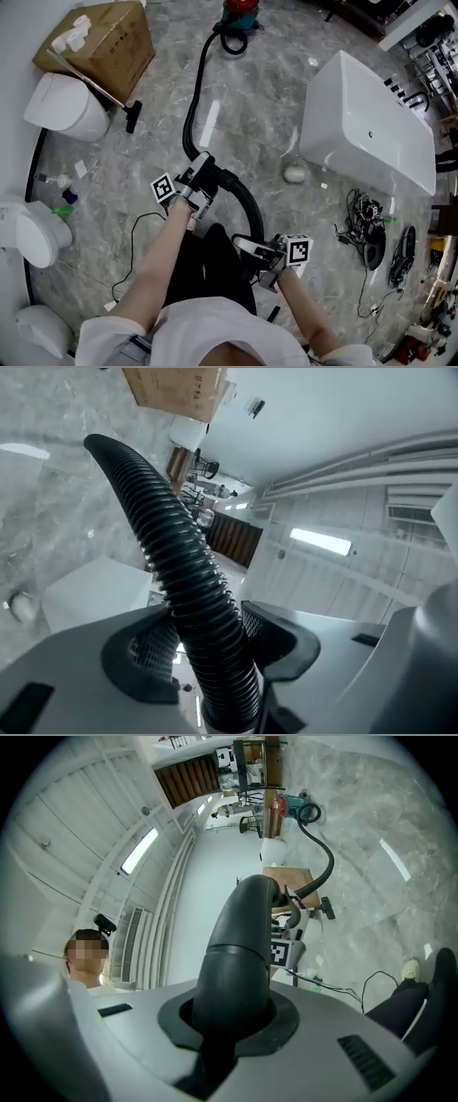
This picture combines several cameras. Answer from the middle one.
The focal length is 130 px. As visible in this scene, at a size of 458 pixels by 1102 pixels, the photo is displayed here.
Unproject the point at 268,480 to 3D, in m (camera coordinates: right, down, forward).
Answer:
(1.150, -1.953, 3.421)

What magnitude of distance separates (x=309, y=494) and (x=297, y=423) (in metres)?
1.639

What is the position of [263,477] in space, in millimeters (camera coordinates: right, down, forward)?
(987, -1998, 3357)

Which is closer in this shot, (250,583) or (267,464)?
(267,464)

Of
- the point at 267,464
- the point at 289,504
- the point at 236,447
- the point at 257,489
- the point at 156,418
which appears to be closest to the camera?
the point at 156,418

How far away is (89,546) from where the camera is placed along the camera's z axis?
771mm

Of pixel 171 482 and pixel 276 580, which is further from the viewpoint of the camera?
pixel 276 580

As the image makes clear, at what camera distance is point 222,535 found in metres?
4.789

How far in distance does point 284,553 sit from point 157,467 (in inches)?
104.00

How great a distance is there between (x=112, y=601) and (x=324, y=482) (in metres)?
3.147

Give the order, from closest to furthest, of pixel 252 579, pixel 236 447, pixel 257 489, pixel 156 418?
pixel 156 418 → pixel 236 447 → pixel 252 579 → pixel 257 489

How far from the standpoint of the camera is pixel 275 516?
355.7cm

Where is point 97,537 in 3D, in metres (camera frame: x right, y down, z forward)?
(-1.143, -0.092, 0.851)

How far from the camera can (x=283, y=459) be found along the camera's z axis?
7.469 ft

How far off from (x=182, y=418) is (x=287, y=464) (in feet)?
7.038

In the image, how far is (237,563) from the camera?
14.353 ft

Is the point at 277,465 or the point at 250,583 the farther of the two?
the point at 250,583

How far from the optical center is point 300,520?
2.758 m

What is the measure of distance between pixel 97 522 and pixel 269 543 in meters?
3.294

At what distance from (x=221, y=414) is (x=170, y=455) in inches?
44.00

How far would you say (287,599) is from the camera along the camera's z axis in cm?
254.3

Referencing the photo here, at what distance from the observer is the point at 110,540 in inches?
42.37

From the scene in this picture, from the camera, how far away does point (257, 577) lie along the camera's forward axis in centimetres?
365.6
